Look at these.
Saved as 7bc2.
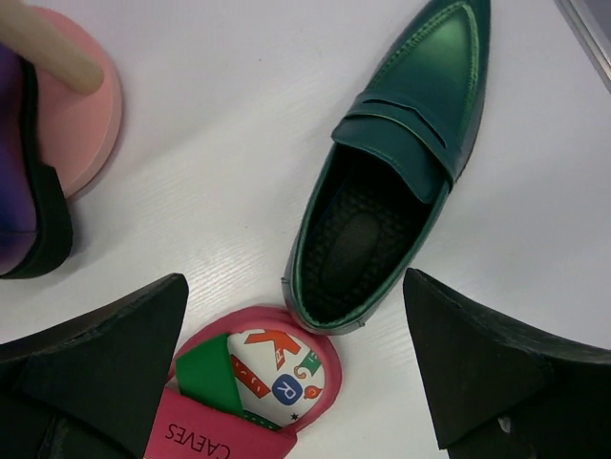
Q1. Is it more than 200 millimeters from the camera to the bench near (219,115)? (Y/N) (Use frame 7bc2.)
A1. Y

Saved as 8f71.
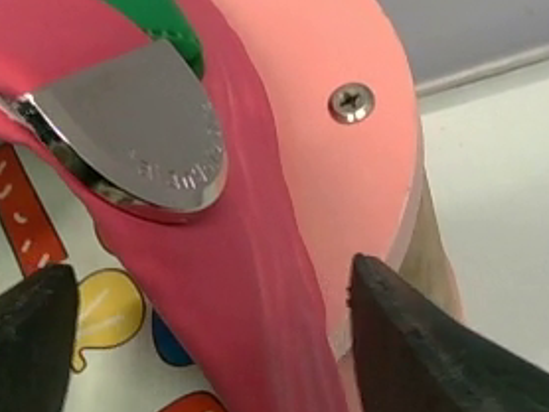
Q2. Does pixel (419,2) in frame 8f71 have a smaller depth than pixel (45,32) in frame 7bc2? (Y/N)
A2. N

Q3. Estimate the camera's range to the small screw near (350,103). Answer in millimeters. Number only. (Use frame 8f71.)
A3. 209

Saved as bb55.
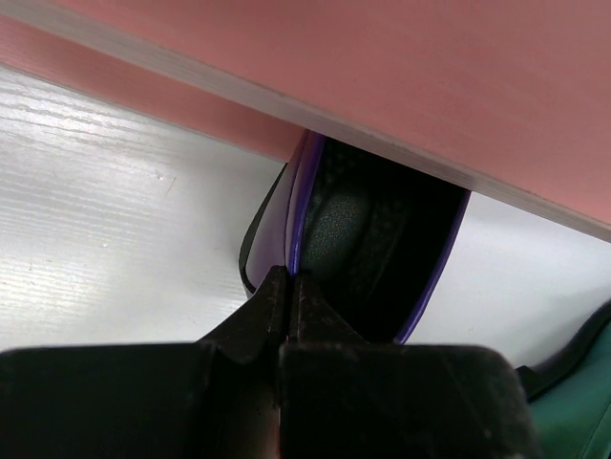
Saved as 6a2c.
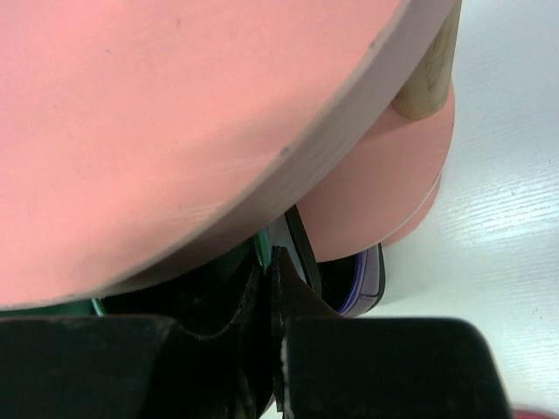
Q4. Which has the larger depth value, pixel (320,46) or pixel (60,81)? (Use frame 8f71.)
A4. pixel (320,46)

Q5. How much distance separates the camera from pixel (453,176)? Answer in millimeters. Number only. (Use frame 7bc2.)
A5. 254

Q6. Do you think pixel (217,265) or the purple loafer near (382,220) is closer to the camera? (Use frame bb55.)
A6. purple loafer near (382,220)

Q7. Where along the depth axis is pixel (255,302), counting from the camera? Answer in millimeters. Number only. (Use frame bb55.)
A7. 104

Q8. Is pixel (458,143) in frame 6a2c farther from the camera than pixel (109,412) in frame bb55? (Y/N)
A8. Y

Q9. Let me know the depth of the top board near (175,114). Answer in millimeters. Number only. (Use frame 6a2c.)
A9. 47

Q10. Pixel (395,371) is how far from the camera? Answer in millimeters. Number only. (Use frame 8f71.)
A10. 108

